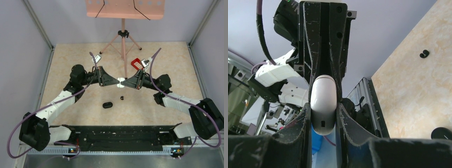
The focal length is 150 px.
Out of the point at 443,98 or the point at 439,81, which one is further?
the point at 439,81

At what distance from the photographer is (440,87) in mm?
384

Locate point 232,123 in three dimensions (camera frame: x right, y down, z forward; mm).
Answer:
(-3288, 1198, 4340)

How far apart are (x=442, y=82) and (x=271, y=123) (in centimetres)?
321.0

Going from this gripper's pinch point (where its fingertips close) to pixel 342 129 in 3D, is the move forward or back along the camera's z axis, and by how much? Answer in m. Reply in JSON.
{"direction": "back", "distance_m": 0.059}

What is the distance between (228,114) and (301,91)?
4.987m

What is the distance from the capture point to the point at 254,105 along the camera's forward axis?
3.361 metres

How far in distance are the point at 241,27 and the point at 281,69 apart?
1.655ft

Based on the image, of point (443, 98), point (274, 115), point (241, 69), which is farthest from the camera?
point (274, 115)

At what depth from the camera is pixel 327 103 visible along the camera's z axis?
4.75 inches

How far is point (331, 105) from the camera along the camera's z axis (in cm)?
12.2

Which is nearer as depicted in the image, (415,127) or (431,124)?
(431,124)

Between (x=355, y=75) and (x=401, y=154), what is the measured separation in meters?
0.798

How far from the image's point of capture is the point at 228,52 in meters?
0.760

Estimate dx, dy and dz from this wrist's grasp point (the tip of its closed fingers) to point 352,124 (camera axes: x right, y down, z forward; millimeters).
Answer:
(21, 3, -56)

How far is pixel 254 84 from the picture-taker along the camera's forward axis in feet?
1.479

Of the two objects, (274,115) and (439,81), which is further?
(274,115)

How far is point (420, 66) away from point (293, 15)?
405mm

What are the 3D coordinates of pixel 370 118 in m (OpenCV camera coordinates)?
(0.111, 0.127, 0.570)

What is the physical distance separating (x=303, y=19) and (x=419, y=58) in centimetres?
44.1

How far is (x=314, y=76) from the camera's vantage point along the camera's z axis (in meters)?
0.157

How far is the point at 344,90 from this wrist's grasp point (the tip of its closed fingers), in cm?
73.2

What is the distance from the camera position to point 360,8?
65.2cm

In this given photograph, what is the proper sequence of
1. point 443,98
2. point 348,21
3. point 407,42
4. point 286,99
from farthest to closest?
point 407,42, point 286,99, point 443,98, point 348,21

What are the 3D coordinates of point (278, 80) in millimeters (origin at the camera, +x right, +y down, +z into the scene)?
(-178, -10, 429)

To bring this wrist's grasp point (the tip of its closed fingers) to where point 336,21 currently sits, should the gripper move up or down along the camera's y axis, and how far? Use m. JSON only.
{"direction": "up", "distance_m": 0.097}

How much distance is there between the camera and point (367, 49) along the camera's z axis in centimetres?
74.7
